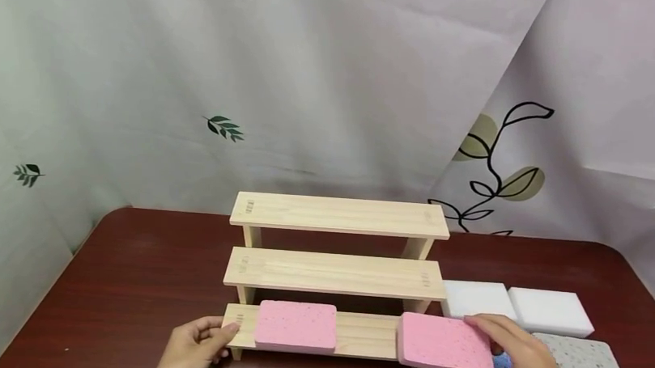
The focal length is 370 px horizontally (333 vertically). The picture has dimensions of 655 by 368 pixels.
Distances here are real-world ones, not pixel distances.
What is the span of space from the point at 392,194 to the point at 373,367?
315 mm

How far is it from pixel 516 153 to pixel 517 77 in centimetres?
13.1

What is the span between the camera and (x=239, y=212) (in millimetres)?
509

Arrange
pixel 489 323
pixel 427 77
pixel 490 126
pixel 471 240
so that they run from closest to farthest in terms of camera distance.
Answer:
pixel 489 323
pixel 427 77
pixel 490 126
pixel 471 240

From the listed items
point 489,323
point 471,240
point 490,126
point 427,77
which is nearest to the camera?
point 489,323

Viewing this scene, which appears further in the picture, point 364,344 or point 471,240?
point 471,240

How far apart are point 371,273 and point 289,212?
14.9 centimetres

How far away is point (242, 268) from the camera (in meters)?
0.502

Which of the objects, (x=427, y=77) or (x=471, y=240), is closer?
(x=427, y=77)

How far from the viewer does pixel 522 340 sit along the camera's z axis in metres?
0.410

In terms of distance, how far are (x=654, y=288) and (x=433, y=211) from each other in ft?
1.413

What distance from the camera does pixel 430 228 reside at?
515mm

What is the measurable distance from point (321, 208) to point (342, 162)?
0.396 ft

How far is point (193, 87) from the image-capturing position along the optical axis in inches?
21.19

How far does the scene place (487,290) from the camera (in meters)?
0.603

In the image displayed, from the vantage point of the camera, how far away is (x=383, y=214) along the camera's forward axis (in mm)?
540

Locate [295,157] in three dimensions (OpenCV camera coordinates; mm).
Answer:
(-54, -48, 625)

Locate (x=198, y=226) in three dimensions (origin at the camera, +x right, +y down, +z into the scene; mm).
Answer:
(-257, 93, 722)

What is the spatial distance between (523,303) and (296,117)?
0.470 metres

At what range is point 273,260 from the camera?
51.6 cm

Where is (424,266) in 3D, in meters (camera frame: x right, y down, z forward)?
(0.136, 0.129, 0.526)

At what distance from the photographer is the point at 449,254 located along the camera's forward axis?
68.5cm

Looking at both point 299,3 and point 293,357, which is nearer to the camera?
point 299,3
